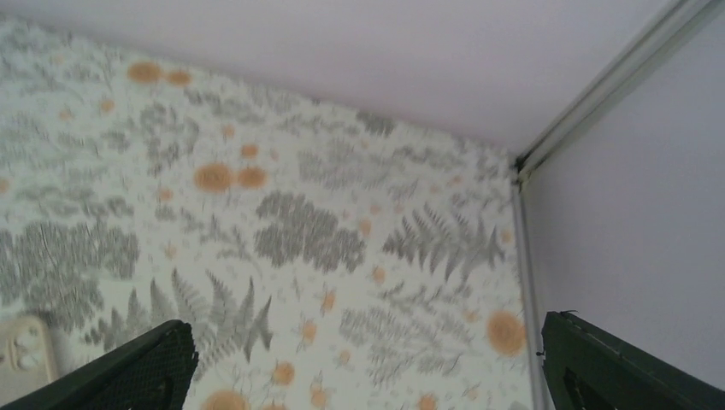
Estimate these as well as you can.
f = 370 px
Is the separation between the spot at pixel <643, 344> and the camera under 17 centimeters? No
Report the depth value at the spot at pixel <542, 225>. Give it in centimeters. 48.4 centimeters
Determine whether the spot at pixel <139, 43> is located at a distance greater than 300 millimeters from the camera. Yes
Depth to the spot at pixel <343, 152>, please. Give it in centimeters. 47.0 centimeters
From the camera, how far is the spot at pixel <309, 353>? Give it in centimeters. 34.3 centimeters
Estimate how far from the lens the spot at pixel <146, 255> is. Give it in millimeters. 351 millimeters
